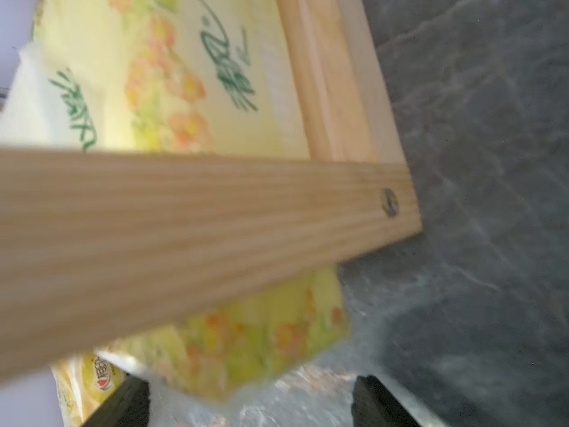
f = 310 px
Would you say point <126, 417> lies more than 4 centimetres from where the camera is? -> Yes.
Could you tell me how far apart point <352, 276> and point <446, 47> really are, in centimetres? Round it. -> Roughly 7 centimetres.
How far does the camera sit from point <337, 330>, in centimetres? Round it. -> Roughly 7 centimetres.
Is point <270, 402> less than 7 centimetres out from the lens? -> No.
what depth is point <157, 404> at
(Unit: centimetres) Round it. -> Roughly 23 centimetres.
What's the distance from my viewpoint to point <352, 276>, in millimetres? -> Roughly 111 millimetres.
